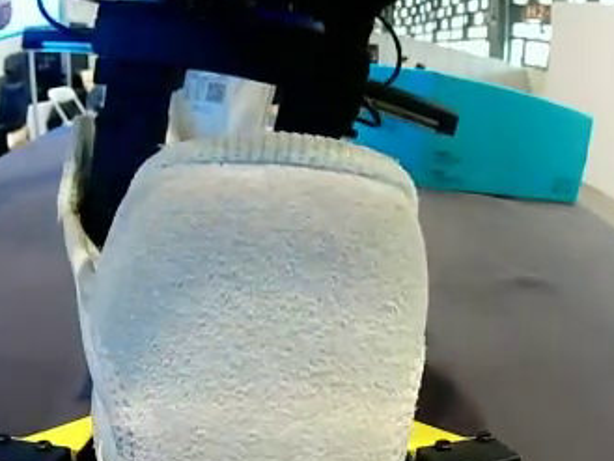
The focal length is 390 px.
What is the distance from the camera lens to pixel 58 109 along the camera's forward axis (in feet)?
9.769

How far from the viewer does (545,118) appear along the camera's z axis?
1.435 feet

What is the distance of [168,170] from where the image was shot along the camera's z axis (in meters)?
0.068

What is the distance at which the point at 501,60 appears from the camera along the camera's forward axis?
213.48 inches

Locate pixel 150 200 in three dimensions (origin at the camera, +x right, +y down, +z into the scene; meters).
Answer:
(-0.027, -0.006, 0.066)

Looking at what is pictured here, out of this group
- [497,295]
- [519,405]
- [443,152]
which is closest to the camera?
[519,405]

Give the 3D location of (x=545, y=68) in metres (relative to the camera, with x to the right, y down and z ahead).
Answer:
(3.694, -2.513, 4.813)

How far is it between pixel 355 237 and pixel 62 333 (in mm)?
181

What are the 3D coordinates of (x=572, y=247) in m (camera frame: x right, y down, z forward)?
(0.283, 0.009, 0.348)

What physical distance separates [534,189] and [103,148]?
53.3cm

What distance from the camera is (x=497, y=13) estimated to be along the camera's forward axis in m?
5.223

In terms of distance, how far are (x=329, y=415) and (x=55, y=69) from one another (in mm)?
4267

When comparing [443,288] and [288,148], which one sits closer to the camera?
[288,148]

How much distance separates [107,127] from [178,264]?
0.222 ft

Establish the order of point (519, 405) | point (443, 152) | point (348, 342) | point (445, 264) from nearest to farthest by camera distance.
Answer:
point (348, 342) → point (519, 405) → point (445, 264) → point (443, 152)

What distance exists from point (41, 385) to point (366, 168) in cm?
16.6

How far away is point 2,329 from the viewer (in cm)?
16.6

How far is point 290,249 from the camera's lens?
64 millimetres

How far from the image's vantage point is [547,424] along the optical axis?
0.478 ft

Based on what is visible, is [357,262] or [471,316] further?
[471,316]

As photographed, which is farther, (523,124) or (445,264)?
(523,124)

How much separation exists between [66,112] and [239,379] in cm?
393.8

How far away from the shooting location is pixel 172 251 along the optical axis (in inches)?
2.45
